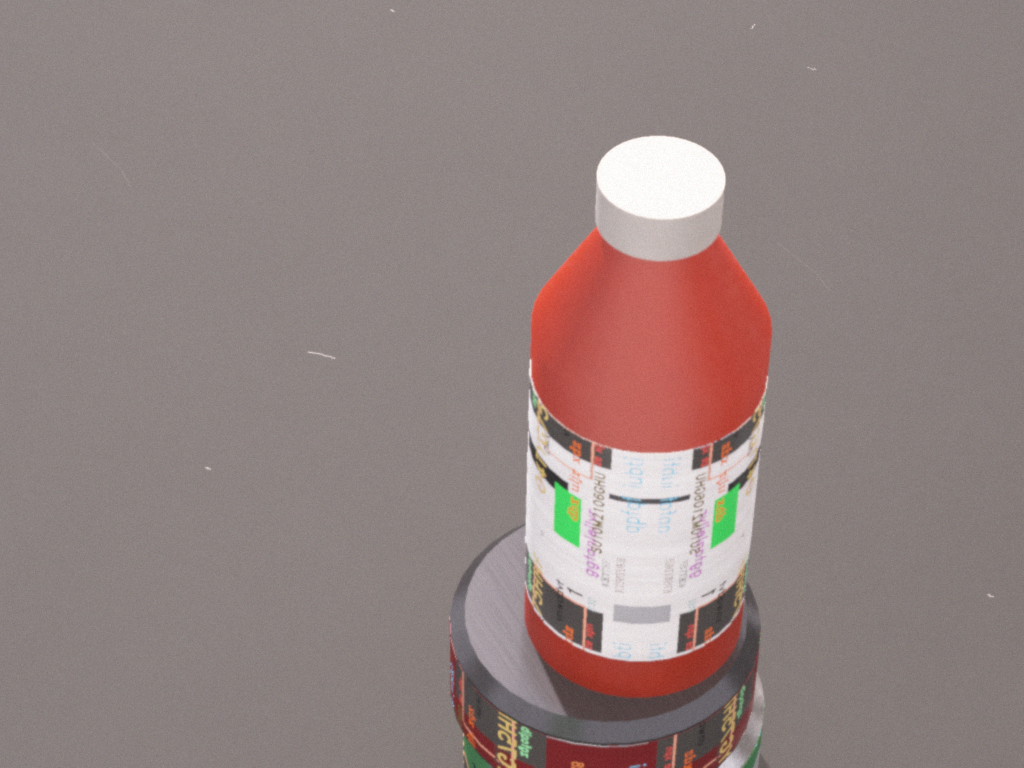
hey which is further back, the spot at pixel (343, 333) or the bottle at (644, 432)
Answer in a sentence.
=> Of the spot at pixel (343, 333) and the bottle at (644, 432), the more distant from the viewpoint is the spot at pixel (343, 333).
Quick sanity check: the spot at pixel (470, 619) more than 140cm out from the camera? Answer yes or no.
=> no
what is distance of the spot at pixel (621, 595) to the camera
Answer in a sentence.
=> Relative to the camera, the spot at pixel (621, 595) sits at a depth of 72cm.
What's the depth of the spot at pixel (663, 667) in this frame? Answer in a sentence.
=> The spot at pixel (663, 667) lies at roughly 74cm from the camera.
Say whether the spot at pixel (506, 515) is located less than 40cm from the camera that shot this. Answer yes or no.
=> no
How far away does the spot at pixel (158, 335) sit from the point where this was shot? Answer in a sentence.
=> The depth of the spot at pixel (158, 335) is 95cm.
